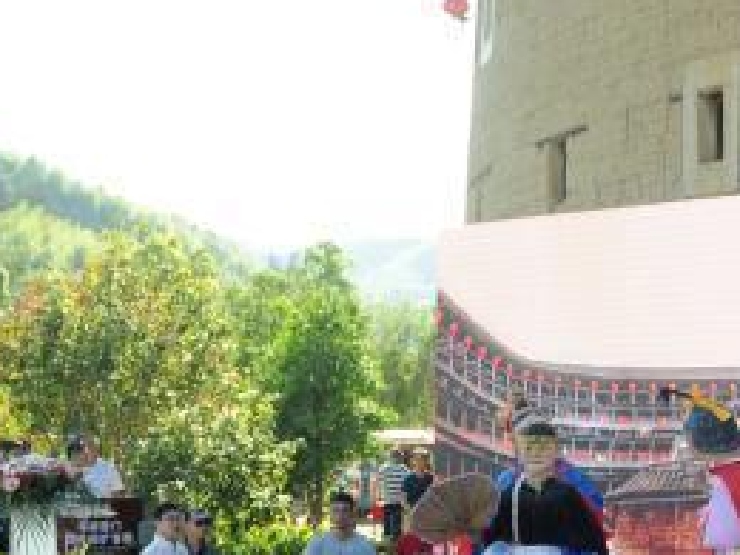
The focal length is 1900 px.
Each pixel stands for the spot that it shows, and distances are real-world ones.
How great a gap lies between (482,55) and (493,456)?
334 inches

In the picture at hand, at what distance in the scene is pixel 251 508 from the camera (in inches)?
739

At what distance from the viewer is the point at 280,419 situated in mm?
36224

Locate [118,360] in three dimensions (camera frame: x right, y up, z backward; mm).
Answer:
(-3383, -1124, -26371)

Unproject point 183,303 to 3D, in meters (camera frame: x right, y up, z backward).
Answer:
(-2.63, -0.37, -27.65)

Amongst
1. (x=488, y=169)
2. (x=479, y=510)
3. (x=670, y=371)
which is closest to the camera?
(x=479, y=510)

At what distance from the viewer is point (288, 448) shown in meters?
21.7

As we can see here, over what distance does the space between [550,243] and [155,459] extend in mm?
10886

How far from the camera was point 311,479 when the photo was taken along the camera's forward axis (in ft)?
115

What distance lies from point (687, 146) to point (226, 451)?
771cm

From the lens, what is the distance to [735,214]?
1036 centimetres

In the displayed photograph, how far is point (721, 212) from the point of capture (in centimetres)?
1046

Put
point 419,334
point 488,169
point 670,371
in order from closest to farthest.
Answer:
point 670,371
point 488,169
point 419,334

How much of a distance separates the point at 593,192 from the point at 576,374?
4751 mm

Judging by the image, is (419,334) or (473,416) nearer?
(473,416)

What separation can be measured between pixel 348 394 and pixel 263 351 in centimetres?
233

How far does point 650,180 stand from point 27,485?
619 cm

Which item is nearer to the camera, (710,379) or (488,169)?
(710,379)

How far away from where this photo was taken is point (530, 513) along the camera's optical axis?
8.60 m

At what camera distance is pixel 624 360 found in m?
11.0

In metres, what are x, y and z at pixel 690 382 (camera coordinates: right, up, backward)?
(1.79, -0.59, -10.52)

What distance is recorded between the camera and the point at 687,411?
415 inches
